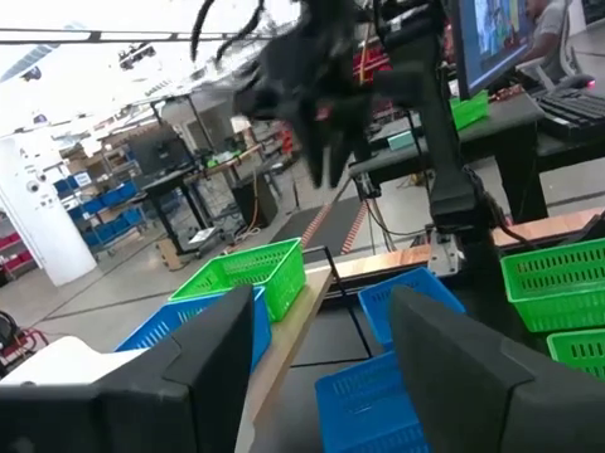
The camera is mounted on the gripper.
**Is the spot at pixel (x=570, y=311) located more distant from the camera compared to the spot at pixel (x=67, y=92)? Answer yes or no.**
No

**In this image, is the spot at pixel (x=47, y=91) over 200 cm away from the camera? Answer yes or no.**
Yes

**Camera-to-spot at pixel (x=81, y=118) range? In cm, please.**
445

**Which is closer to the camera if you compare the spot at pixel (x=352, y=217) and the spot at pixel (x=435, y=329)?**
spot at pixel (x=435, y=329)

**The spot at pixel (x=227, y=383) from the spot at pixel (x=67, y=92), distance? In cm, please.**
516

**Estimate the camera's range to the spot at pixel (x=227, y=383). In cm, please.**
8

